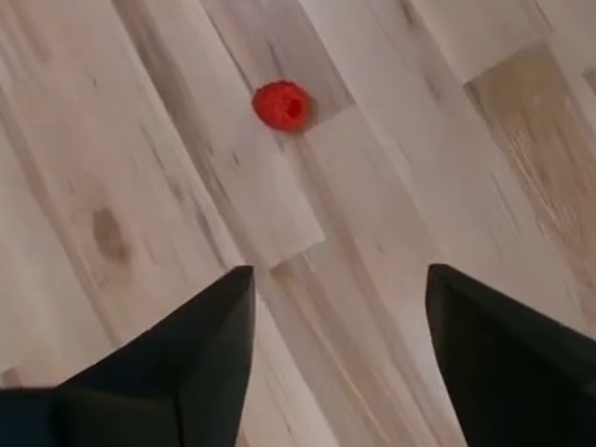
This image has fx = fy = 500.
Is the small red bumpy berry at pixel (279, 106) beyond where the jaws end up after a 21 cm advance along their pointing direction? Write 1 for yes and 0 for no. 0
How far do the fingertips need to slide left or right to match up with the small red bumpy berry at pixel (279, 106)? 0.021 m to the left
